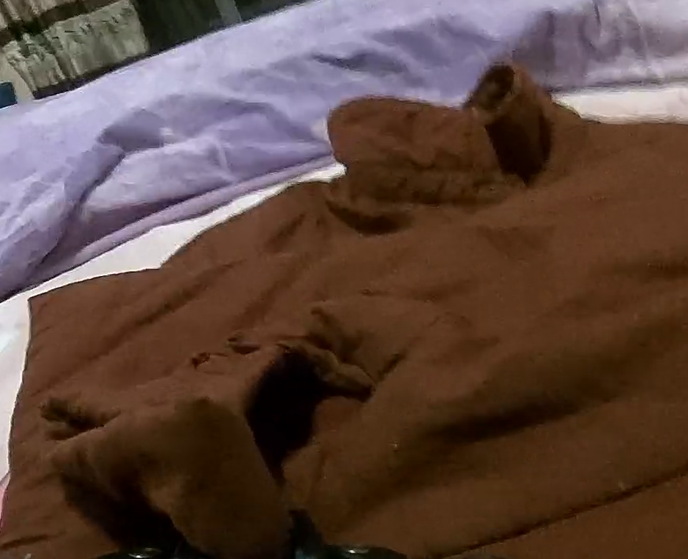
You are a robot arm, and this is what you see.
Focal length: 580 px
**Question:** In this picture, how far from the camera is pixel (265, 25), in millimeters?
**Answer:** 663 millimeters

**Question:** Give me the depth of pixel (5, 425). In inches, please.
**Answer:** 10 inches

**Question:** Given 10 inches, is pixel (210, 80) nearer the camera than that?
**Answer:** No

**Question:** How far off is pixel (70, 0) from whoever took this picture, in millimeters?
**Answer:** 1959 millimeters

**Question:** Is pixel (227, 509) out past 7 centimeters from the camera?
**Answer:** Yes

